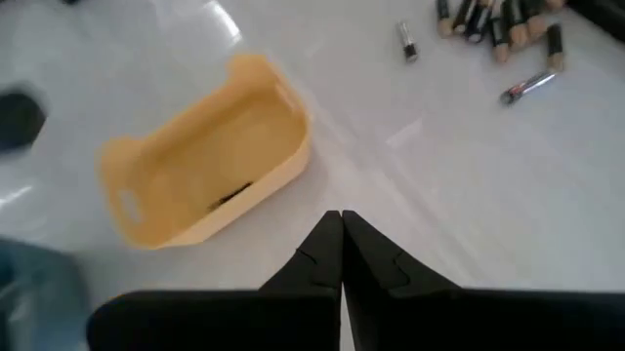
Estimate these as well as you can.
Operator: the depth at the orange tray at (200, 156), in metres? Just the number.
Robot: 0.29
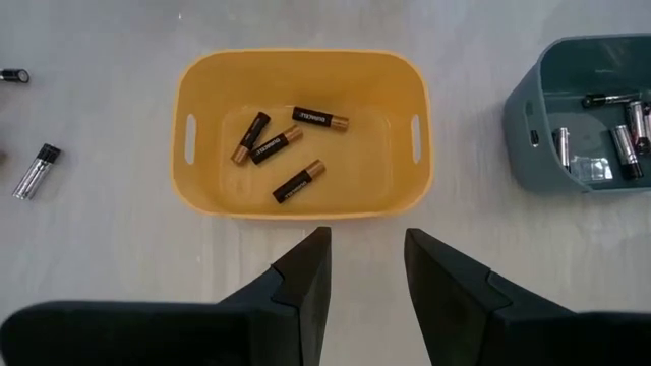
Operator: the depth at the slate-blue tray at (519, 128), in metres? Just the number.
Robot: 0.24
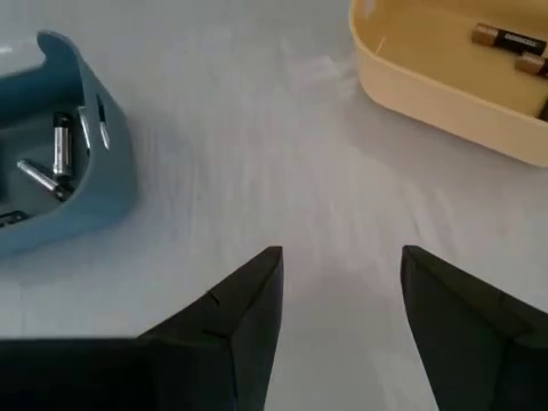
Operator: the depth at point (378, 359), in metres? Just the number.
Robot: 0.20
